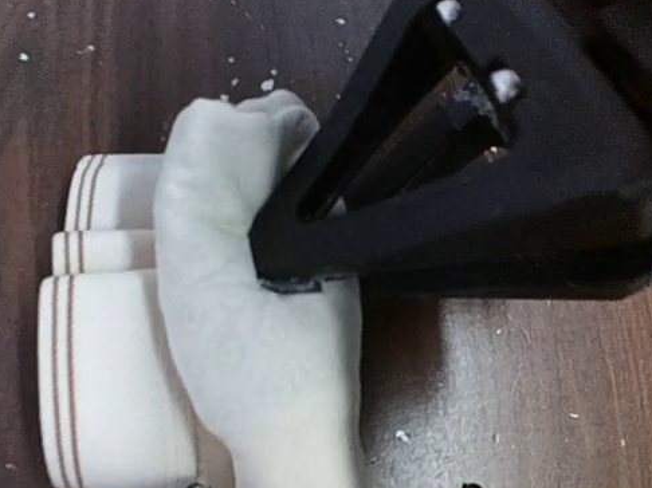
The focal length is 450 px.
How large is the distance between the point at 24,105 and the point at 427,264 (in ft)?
0.455

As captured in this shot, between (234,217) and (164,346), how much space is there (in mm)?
34

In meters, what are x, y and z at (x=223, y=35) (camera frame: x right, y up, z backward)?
(-0.037, 0.076, -0.149)

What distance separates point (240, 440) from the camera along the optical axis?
0.260 ft

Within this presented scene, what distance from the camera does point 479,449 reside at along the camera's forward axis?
13.0cm

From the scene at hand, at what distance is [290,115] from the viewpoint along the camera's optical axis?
10.9 centimetres

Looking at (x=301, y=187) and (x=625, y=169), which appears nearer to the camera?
(x=625, y=169)

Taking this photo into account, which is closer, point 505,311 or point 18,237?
point 18,237

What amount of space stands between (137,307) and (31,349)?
43 mm

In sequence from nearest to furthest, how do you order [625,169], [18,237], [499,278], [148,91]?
[625,169] < [499,278] < [18,237] < [148,91]

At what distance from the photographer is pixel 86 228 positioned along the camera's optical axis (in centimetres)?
11.5

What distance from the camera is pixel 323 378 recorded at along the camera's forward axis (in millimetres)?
87

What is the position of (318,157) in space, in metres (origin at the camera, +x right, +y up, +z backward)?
(-0.002, 0.018, -0.094)

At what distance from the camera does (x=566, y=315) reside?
15.1cm

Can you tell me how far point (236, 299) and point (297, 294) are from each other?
13mm

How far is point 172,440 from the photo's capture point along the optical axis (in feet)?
0.300

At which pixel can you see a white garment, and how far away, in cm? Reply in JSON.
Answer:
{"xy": [250, 384], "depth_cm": 8.3}

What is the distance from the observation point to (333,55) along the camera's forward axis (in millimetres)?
157
